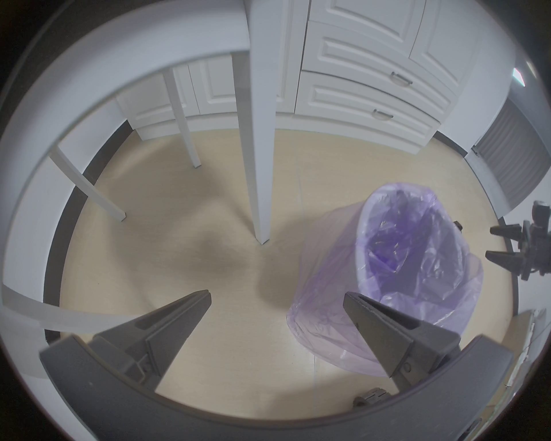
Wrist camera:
(1) The surface at (x=213, y=138): more than 26 cm from the lens or not?
Solution: yes
(2) How far away does the surface at (x=275, y=313) sit from the point where this was shot?
Solution: approximately 29.6 cm
(3) How far is the surface at (x=318, y=98) from where the picture was taken?
Solution: approximately 47.2 cm
(4) between the surface at (x=148, y=139) and the surface at (x=337, y=174) which is further from camera
Solution: the surface at (x=148, y=139)
(5) distance from camera to the surface at (x=245, y=132)?
Solution: approximately 12.0 cm
(6) Please tell me the depth of the surface at (x=189, y=165) as seen from the camera.
Solution: approximately 48.7 cm
(7) How far apart, point to point, are the surface at (x=318, y=98) and the surface at (x=213, y=138)?
Solution: approximately 46.7 cm
